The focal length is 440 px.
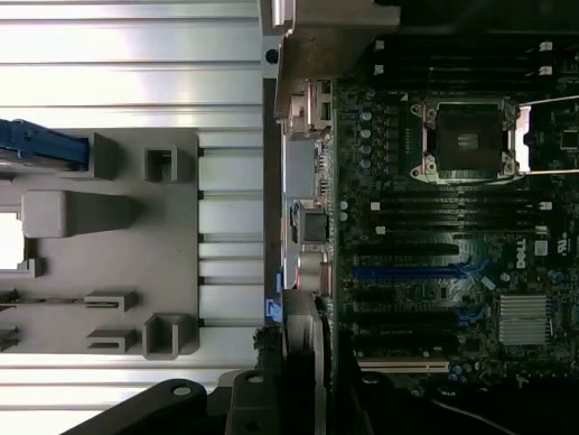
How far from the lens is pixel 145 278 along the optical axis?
404 millimetres

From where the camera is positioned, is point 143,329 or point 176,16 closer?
point 143,329

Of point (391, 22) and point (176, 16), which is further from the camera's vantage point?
point (176, 16)

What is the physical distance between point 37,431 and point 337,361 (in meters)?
0.419

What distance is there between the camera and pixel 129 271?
403 mm

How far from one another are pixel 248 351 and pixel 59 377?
18.2 cm

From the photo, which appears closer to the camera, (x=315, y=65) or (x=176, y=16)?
(x=315, y=65)

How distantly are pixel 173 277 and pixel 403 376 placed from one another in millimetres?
226

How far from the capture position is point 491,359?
0.399 m

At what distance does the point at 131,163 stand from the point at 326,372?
12.98 inches

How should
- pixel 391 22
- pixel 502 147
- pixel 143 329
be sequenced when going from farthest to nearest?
pixel 502 147 → pixel 143 329 → pixel 391 22

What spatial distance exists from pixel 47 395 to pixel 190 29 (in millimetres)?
369

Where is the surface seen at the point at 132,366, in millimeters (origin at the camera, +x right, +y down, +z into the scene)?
(-148, 140, 411)

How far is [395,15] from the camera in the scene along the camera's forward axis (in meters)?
0.105

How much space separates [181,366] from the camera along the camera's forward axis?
1.348 feet

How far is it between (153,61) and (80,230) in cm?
19.1

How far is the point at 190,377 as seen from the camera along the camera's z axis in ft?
1.347

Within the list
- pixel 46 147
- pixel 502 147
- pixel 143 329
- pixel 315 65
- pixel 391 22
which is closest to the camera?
pixel 391 22

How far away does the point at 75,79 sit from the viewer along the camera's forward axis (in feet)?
1.320

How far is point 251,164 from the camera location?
40.6 cm

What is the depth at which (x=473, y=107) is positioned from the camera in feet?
1.278

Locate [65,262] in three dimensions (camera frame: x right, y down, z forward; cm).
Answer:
(-20.7, 4.2, 40.0)

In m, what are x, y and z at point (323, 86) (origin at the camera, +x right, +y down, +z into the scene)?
(0.010, -0.041, 0.138)
